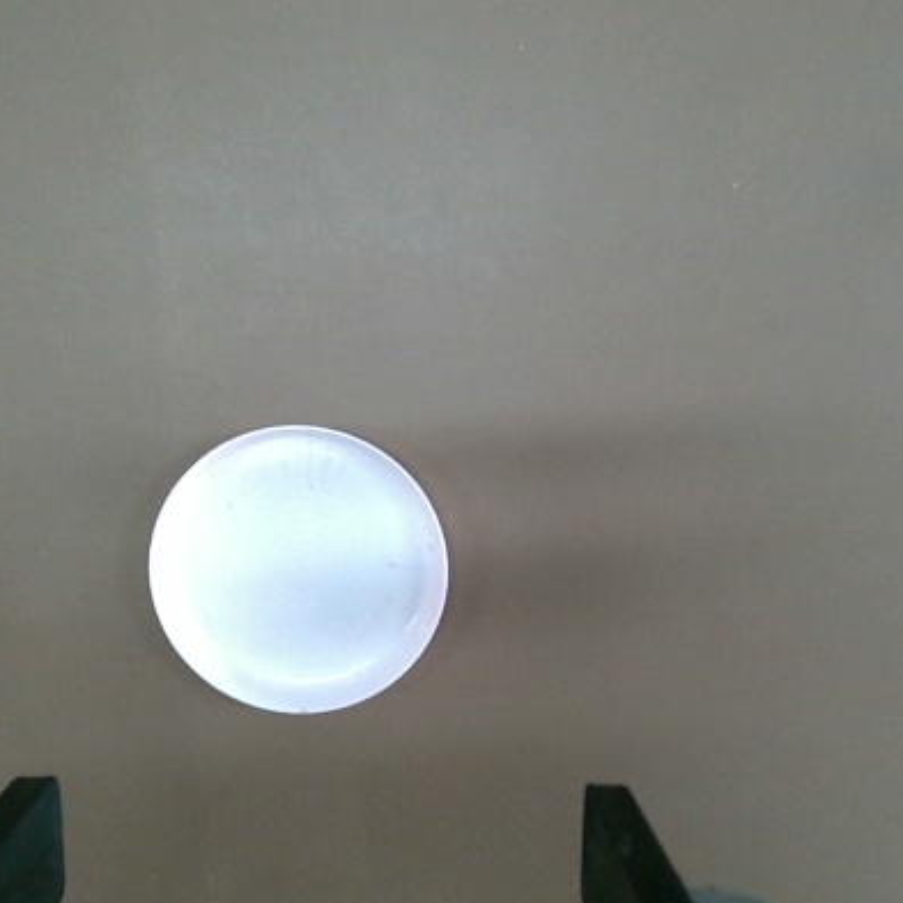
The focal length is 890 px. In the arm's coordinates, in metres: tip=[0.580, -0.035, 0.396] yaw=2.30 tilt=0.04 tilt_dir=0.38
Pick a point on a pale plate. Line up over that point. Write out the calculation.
Pale plate: at (299, 568)
Spot straight below the gripper: (375, 479)
Error right in the picture ≈ -0.049 m
Error up in the picture ≈ -0.058 m
Picture right, in the arm's axes = (cos(yaw), sin(yaw)) = (cos(2.30), sin(2.30)) = (-0.666, 0.746)
Picture up, in the arm's axes = (-sin(yaw), cos(yaw)) = (-0.746, -0.666)
Move = error right · picture right + error up · picture up = -0.049 · (-0.666, 0.746) + (-0.058) · (-0.746, -0.666) = (0.076, 0.002) m
Goal = tip + move = (0.580, -0.035) + (0.076, 0.002) = (0.656, -0.033) m
Length of the move = √(0.076² + 0.002²) = 0.076 m
Lined up to begin with (within 0.02 m)? 0.076 ≥ 0.02, so no
